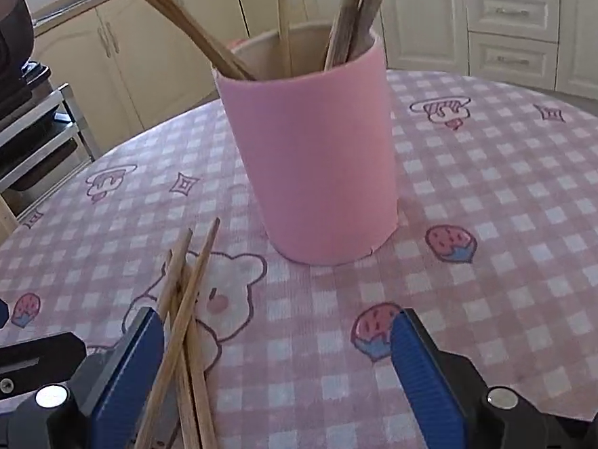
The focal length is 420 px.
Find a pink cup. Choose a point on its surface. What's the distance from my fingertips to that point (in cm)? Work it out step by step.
Where the fingertips would meet: pixel (278, 324), depth ≈ 12.9 cm
Pink cup: pixel (312, 135), depth ≈ 17.2 cm
Ahead = object depth - fingertip depth = 17.2 - 12.9 = 4.3 cm
Right of the fingertips ≈ 1.4 cm
Down from the fingertips ≈ -6.7 cm
Total distance = √(ahead² + right² + down²) = √(4.3² + 1.4² + (-6.7)²) = 8.1 cm
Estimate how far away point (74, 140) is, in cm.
90.6
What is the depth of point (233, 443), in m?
0.156
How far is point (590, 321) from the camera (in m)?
0.151
